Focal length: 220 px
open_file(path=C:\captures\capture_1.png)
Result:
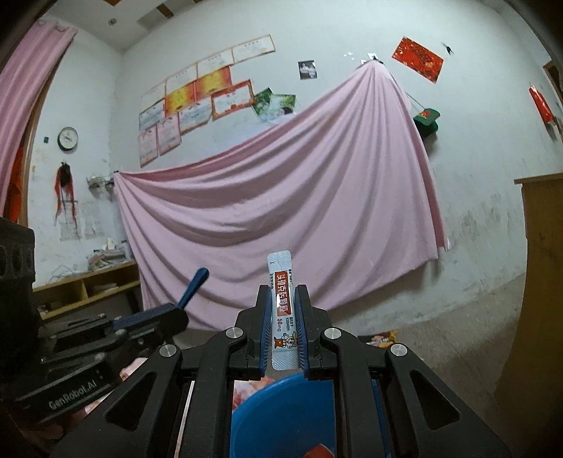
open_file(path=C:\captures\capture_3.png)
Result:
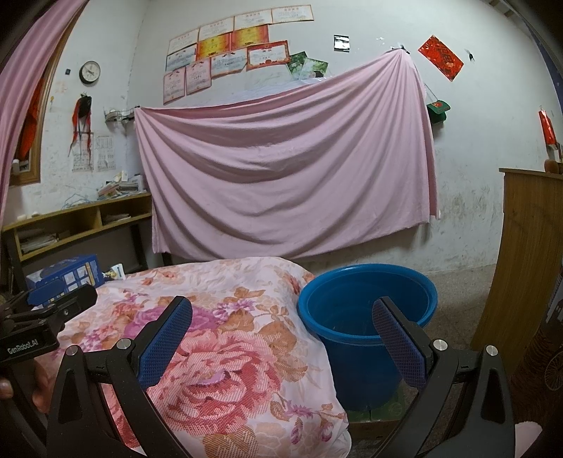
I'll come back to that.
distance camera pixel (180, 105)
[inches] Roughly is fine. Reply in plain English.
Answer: Roughly 46 in.
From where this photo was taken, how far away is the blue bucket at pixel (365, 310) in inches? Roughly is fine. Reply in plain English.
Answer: The depth is 19 in.
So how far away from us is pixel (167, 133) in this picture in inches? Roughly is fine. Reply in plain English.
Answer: 46 in.
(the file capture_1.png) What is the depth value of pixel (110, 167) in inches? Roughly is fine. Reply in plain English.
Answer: Its depth is about 53 in.
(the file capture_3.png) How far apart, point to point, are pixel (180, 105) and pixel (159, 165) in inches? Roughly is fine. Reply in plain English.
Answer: About 18 in apart.
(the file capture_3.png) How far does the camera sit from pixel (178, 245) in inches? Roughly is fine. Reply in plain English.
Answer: I'd say 50 in.
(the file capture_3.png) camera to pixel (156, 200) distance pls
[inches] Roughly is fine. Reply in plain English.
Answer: I'd say 48 in.
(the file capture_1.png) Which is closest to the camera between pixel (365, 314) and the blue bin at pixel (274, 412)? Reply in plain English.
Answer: The blue bin at pixel (274, 412) is the nearer one.
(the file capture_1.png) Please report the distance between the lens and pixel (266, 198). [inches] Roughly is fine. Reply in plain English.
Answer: 42 in, roughly.
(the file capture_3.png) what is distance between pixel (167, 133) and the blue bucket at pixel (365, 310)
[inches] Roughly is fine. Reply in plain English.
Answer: About 57 in.
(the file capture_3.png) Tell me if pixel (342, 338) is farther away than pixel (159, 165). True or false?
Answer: False
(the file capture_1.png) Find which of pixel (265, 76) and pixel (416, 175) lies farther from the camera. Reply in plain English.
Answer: Pixel (265, 76), it's more distant.
